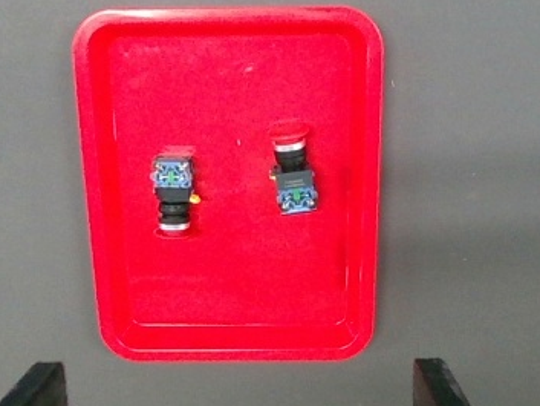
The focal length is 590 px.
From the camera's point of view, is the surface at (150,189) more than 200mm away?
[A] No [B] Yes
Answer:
B
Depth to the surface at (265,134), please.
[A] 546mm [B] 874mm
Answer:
A
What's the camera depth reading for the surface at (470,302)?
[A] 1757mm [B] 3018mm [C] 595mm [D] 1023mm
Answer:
C
